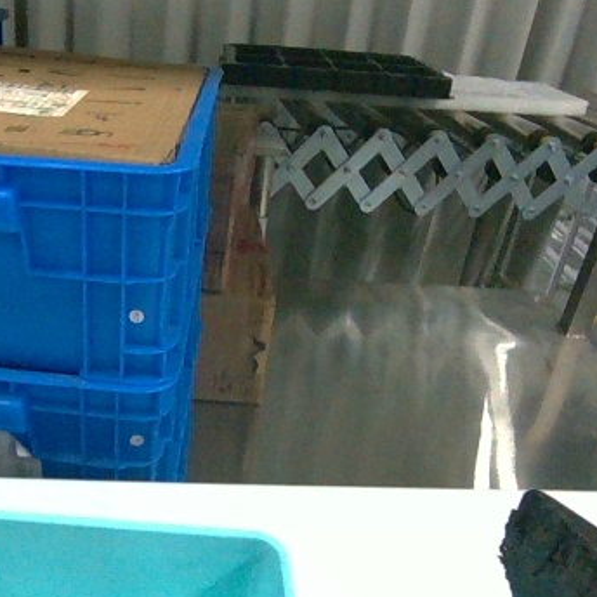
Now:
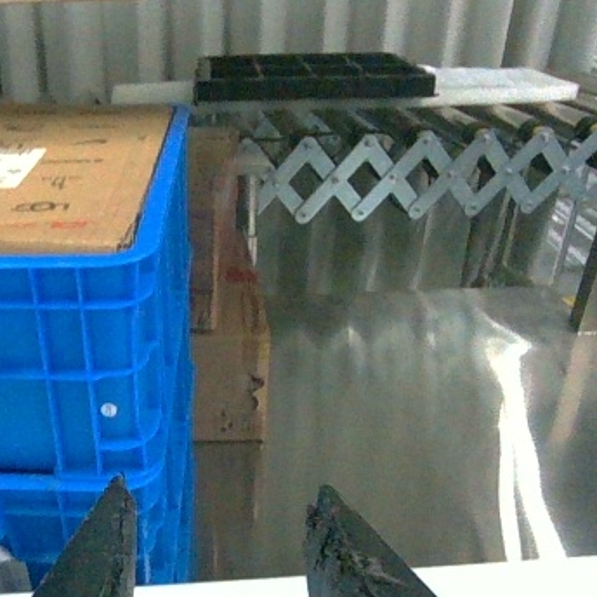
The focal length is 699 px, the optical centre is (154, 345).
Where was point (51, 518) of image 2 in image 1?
[72, 416]
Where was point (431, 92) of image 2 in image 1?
[446, 95]
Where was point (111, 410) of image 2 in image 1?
[139, 317]
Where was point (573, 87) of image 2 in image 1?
[582, 104]
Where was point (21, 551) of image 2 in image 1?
[39, 449]
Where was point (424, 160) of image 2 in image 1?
[434, 158]
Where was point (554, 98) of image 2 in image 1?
[563, 112]
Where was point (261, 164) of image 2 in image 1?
[277, 147]
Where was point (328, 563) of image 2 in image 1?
on the gripper
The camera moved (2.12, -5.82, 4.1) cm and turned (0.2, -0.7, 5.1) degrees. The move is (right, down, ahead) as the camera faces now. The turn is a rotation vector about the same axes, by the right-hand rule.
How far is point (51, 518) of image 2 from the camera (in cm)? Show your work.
Same point in image 1: (72, 416)
Lens distortion: small
Corrected for the turn = (72, 416) rotated by (-0.2, 0.7, -5.1) degrees = (87, 425)
Parallax in y = 425 - 518 = -93 px
Pixels from centre = 425 - 345 = 80 px
Depth = (focal length × move down - pixels from centre × move ahead) / parallax = (699 × (-5.82) - 80 × 4.1) / (-93) = (-4068.18 - 328) / (-93) = -4396.18 / (-93) = 47.3 cm
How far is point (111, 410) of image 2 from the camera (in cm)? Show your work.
Same point in image 1: (139, 317)
Lens distortion: small
Corrected for the turn = (139, 317) rotated by (-0.2, 0.7, -5.1) degrees = (145, 321)
Parallax in y = 321 - 410 = -89 px
Pixels from centre = 321 - 345 = -24 px
Depth = (focal length × move down - pixels from centre × move ahead) / parallax = (699 × (-5.82) - (-24) × 4.1) / (-89) = (-4068.18 - (-98.4)) / (-89) = -3969.78 / (-89) = 44.6 cm
